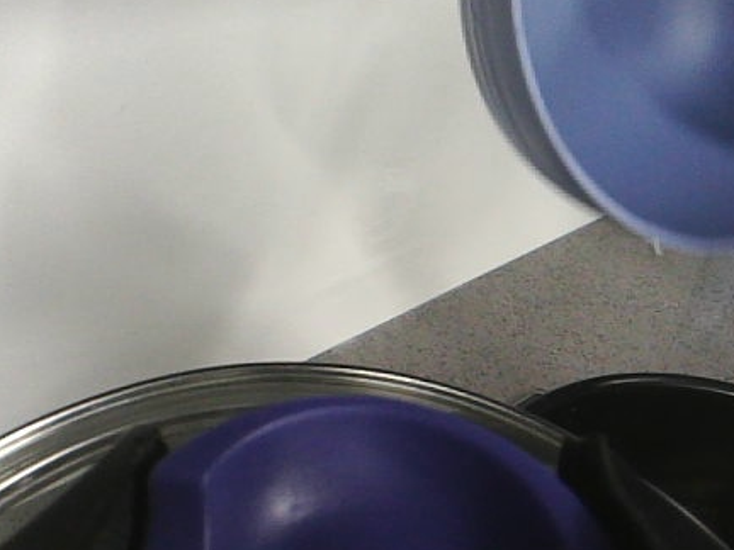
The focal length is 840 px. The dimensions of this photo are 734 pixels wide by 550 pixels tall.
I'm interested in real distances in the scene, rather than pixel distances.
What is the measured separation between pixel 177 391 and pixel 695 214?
152 mm

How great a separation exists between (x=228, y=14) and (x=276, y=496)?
0.931 feet

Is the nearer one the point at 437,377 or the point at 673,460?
the point at 673,460

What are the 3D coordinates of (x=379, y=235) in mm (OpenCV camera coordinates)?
(8, -24, 495)

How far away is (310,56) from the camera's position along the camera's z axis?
1.278 ft

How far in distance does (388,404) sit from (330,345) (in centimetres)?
41.1

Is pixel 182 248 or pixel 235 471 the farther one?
pixel 182 248

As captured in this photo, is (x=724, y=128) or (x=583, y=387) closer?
(x=724, y=128)

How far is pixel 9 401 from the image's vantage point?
1.231ft

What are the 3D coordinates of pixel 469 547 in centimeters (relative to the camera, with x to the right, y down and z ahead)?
(1.2, 3.3, 10.3)

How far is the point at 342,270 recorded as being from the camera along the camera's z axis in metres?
0.490

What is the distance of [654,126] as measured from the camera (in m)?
0.256

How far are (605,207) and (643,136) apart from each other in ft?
0.157

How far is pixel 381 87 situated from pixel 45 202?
180 mm

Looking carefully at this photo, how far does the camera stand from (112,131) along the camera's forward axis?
0.340 m

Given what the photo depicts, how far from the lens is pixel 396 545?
10.3 centimetres

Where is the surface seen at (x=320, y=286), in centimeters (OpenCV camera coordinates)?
(-2.7, 0.6, 48.3)

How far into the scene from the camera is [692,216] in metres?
0.237

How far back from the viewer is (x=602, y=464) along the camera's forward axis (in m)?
0.112

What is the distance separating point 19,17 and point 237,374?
18.5cm

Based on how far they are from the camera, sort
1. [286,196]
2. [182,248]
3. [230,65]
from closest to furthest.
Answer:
[230,65] → [182,248] → [286,196]

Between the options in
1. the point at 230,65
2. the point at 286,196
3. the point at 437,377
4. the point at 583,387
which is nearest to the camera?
the point at 583,387

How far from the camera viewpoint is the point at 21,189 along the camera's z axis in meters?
0.327
